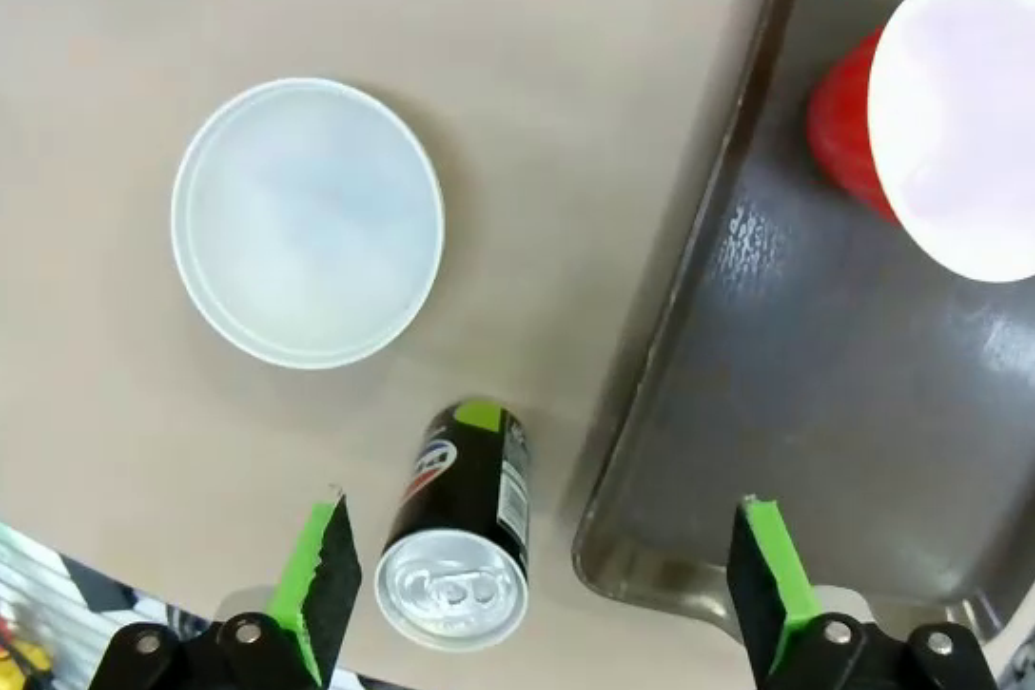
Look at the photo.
**Question:** How much is the width of the can seen at (457, 529) in centimetres? Format: JSON
**Answer:** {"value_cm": 4.7}

**Question:** Camera-to-can seen at (457, 529) range in centimetres? Format: JSON
**Answer:** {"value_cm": 21.3}

